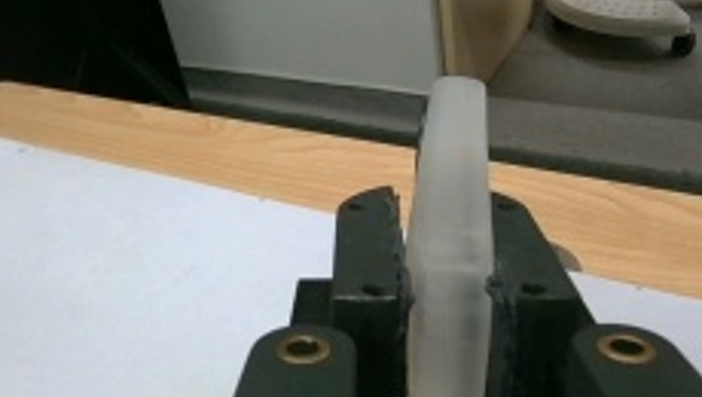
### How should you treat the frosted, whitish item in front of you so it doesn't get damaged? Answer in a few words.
Gently, without squeezing too hard.

### From this vantage point, how far off is the spot at pixel (447, 276)?
around 3.2 in

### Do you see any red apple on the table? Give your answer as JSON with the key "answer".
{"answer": "no"}

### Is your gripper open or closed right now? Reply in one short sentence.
Your gripper is closed around a frosted, whitish object.

### is the spot at (358, 145) behind the spot at (682, 392) depth-wise
Return a boolean.
true

### What is the distance between the camera and the spot at (175, 132)?
around 19.6 in

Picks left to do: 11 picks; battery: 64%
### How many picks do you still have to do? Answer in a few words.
11 picks

### Give the depth of the spot at (505, 108) relative to the camera.
around 62.3 in

